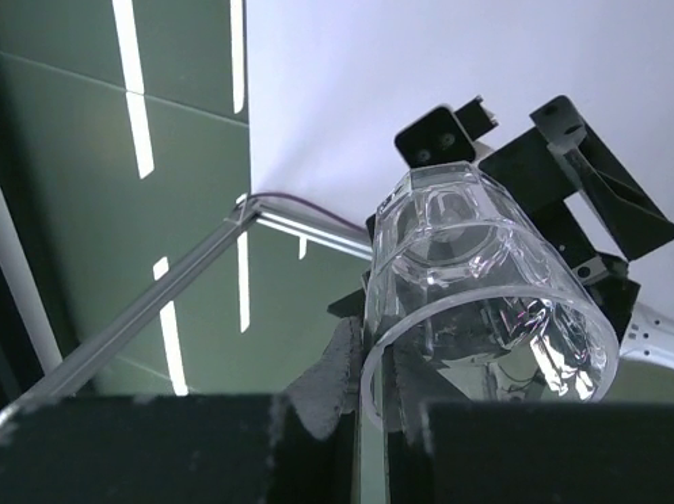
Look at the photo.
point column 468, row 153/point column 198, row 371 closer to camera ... Point column 468, row 153
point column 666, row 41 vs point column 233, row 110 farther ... Point column 233, row 110
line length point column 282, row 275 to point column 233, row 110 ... 34.5 cm
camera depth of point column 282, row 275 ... 111.9 cm
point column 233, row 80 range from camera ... 98.2 cm
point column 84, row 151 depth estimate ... 125.2 cm
